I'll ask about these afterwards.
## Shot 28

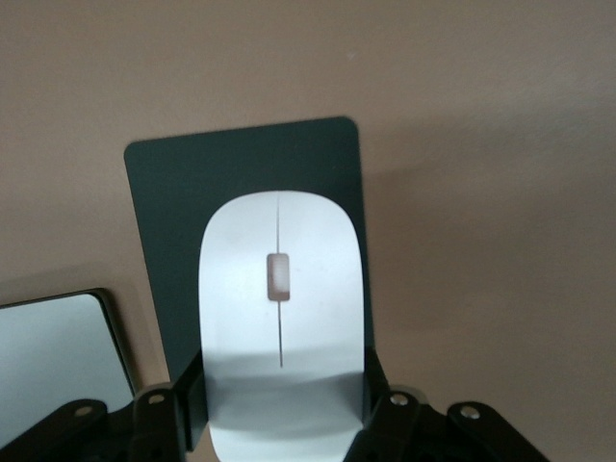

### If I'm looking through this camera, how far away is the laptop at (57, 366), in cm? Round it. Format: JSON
{"answer_cm": 29}

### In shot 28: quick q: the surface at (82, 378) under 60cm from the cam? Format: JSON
{"answer": true}

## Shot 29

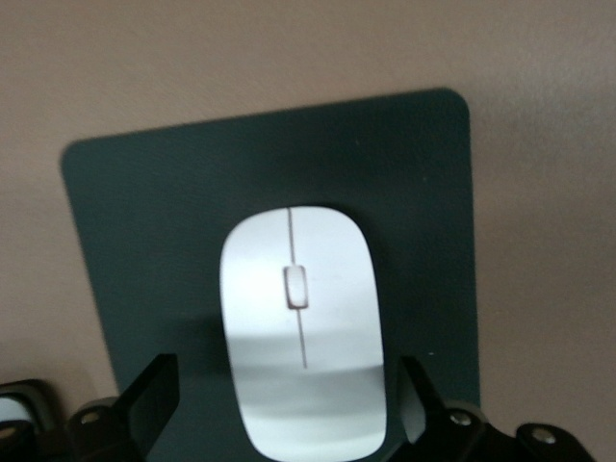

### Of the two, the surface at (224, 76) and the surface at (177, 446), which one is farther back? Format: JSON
{"answer": "surface at (177, 446)"}

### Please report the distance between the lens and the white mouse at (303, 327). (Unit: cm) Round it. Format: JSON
{"answer_cm": 14}

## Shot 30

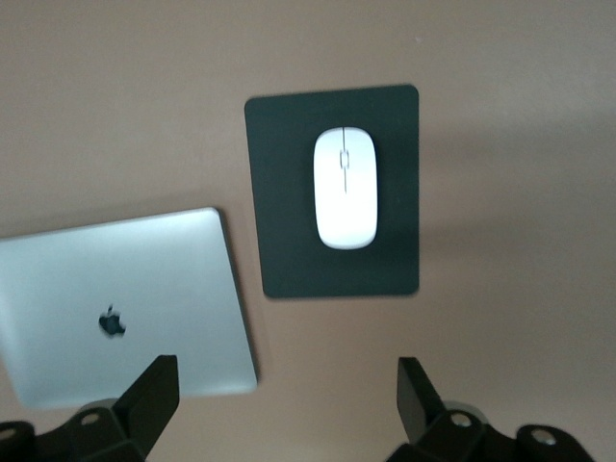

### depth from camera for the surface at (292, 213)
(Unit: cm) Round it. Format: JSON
{"answer_cm": 38}

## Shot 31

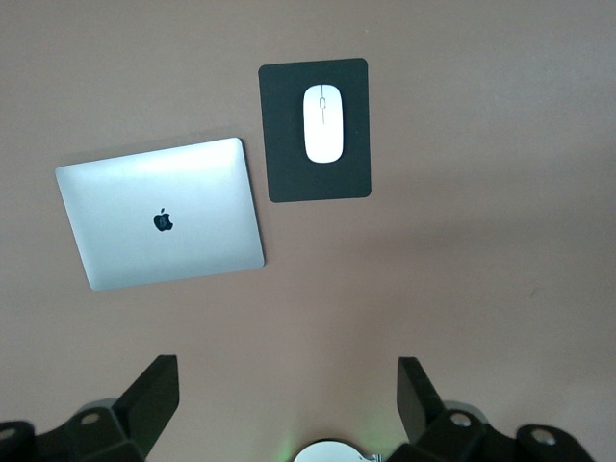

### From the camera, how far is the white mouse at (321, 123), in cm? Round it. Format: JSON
{"answer_cm": 56}

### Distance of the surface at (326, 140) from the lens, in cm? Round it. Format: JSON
{"answer_cm": 56}

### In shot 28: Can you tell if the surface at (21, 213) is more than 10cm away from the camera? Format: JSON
{"answer": true}

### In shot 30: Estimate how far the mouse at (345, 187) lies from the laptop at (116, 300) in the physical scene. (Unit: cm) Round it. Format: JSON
{"answer_cm": 28}

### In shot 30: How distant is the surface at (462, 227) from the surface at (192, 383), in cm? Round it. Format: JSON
{"answer_cm": 34}

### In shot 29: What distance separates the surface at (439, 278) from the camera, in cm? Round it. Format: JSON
{"answer_cm": 15}

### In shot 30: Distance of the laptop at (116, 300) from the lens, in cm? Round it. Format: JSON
{"answer_cm": 41}

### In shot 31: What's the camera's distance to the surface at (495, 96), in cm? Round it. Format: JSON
{"answer_cm": 57}

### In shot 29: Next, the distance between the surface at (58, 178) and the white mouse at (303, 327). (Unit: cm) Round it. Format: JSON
{"answer_cm": 12}

